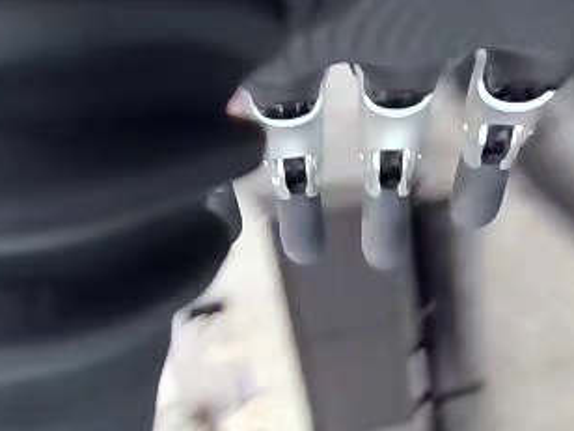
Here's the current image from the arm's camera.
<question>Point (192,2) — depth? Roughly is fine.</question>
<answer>56 millimeters</answer>
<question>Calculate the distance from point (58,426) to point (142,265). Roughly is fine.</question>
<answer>27 millimeters</answer>
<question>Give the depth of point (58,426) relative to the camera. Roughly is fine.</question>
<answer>72 millimeters</answer>
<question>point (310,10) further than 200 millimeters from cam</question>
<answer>no</answer>
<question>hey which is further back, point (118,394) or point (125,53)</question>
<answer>point (118,394)</answer>
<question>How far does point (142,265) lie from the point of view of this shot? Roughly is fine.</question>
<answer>64 millimeters</answer>
